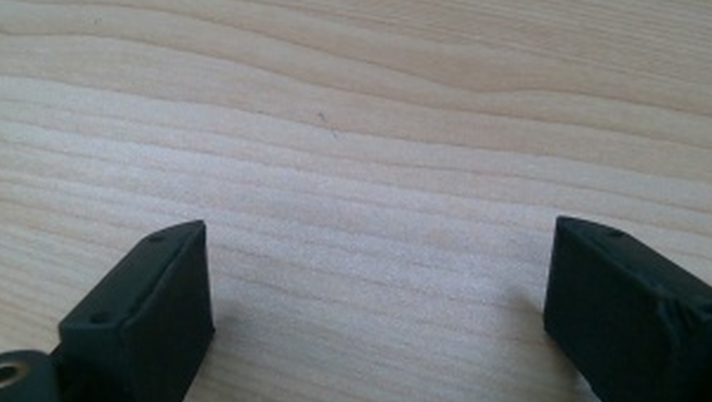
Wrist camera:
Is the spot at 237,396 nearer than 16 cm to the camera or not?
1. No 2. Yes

2

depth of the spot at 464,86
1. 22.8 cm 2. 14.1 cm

2

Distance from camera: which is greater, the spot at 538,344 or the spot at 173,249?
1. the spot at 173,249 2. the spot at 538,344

2

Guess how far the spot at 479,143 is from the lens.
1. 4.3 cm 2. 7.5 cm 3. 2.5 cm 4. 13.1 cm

4

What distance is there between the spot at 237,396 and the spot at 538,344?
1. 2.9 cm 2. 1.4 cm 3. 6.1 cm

3

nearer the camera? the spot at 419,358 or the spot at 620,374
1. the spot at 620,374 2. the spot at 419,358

1

